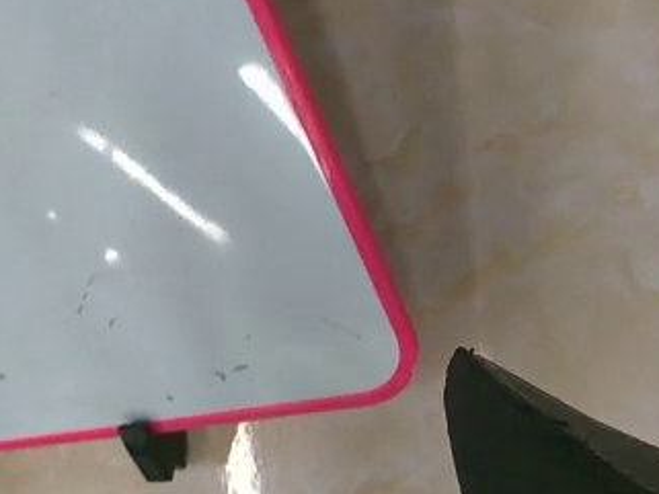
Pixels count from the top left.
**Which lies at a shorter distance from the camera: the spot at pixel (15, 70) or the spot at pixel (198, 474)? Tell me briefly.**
The spot at pixel (15, 70), it seems.

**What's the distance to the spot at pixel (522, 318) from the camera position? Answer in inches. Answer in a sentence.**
The depth is 11.8 in.

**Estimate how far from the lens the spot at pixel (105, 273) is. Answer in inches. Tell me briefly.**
Looks like 11.4 in.

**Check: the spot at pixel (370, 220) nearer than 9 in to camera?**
no

